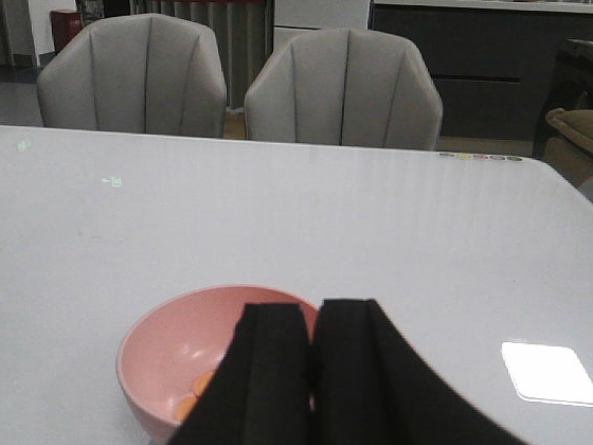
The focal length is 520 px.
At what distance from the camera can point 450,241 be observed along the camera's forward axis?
59.8 cm

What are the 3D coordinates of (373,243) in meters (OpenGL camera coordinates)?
(0.086, -0.023, -0.586)

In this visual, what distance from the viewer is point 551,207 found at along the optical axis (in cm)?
70.1

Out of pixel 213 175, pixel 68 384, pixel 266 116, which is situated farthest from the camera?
pixel 266 116

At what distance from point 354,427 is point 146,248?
50.3cm

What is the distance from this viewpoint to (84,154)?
2.694 feet

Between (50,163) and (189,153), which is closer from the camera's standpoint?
(50,163)

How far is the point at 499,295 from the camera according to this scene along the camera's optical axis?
499 mm

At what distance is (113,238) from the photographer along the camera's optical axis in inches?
22.39

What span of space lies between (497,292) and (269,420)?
470 mm

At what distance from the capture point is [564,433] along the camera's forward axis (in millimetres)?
351

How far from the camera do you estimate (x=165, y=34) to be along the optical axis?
4.452 ft

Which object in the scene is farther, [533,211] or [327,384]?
[533,211]

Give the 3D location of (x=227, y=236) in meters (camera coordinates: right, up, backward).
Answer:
(-0.078, -0.016, -0.585)

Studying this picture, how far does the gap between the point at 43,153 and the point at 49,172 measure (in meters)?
0.095

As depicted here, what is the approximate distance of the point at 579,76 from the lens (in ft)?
5.943

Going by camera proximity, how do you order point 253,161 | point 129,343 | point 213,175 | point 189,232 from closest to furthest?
point 129,343 → point 189,232 → point 213,175 → point 253,161

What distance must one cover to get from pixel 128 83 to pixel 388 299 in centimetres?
111.8

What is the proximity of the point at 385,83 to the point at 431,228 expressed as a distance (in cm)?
72.5

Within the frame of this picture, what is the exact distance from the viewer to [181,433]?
2.91 inches

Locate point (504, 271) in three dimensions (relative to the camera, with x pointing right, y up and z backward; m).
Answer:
(0.213, -0.050, -0.539)

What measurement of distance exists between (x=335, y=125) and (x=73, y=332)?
0.998 metres

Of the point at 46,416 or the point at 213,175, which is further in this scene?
the point at 213,175
